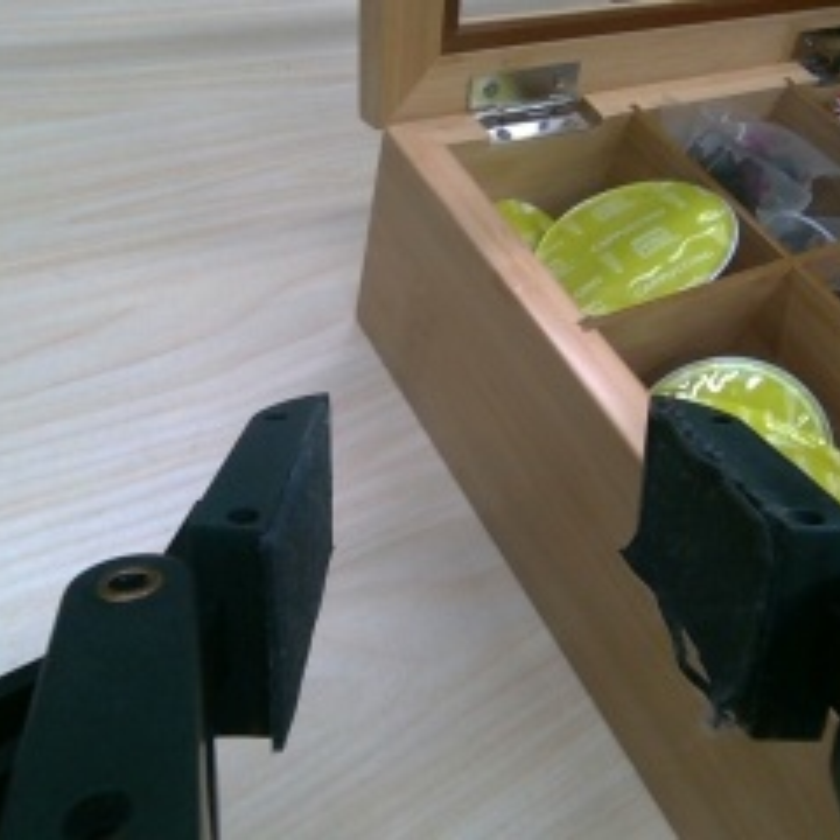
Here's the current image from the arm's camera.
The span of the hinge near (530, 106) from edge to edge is 0.019 m.
